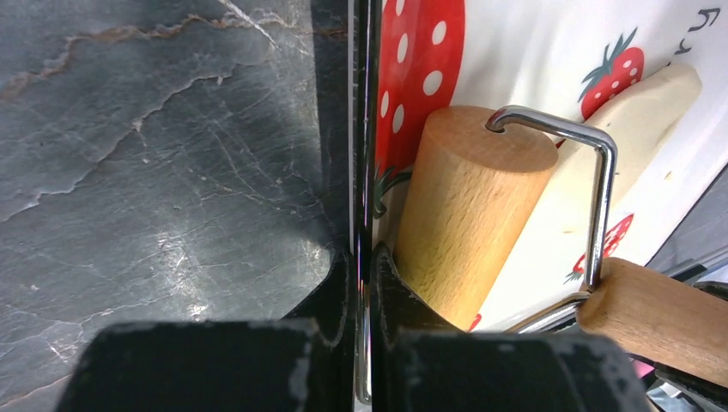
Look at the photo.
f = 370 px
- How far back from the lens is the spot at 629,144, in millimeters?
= 185
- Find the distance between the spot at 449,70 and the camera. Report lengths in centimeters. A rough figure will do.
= 12
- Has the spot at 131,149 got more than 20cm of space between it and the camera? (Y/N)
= N
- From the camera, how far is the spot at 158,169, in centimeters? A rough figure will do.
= 10
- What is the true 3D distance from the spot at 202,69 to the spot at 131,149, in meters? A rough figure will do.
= 0.03
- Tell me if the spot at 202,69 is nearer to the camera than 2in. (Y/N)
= N
